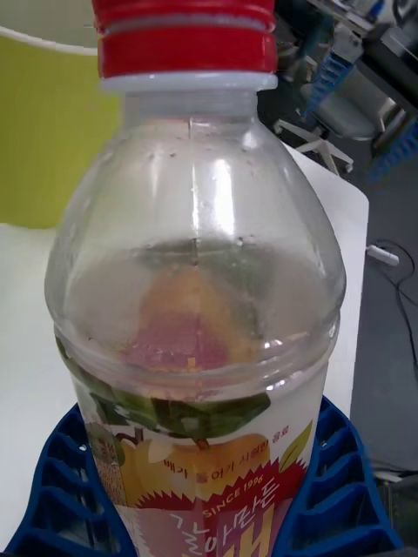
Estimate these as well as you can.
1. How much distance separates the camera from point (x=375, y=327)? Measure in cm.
Roughly 171.9 centimetres.
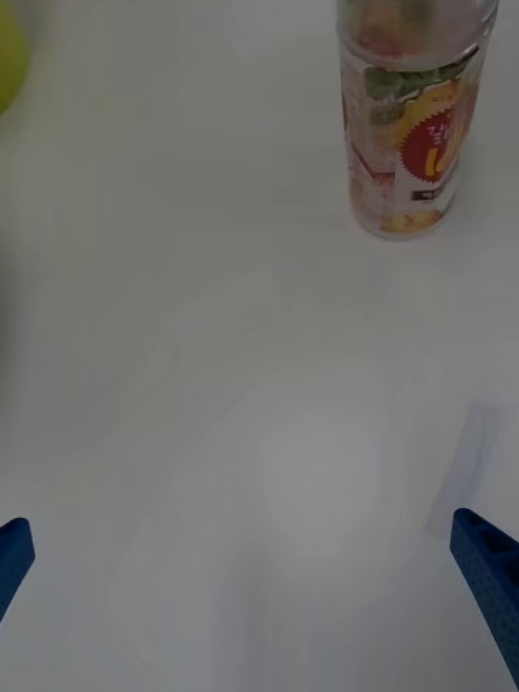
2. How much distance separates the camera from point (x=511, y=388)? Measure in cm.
Roughly 32.7 centimetres.
